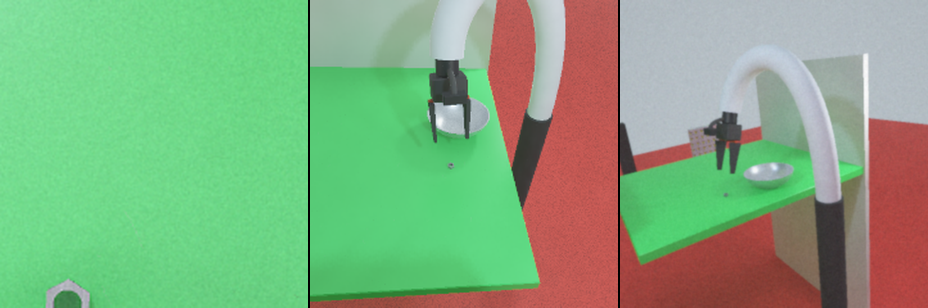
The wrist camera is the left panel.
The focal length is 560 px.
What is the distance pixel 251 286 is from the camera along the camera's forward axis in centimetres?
22.5

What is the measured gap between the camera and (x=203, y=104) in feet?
0.769

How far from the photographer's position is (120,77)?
23.1cm

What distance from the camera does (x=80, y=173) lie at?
0.223 m

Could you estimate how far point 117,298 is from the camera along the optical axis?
217 mm

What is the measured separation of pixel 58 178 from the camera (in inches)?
8.70

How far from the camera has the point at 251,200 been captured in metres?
0.231
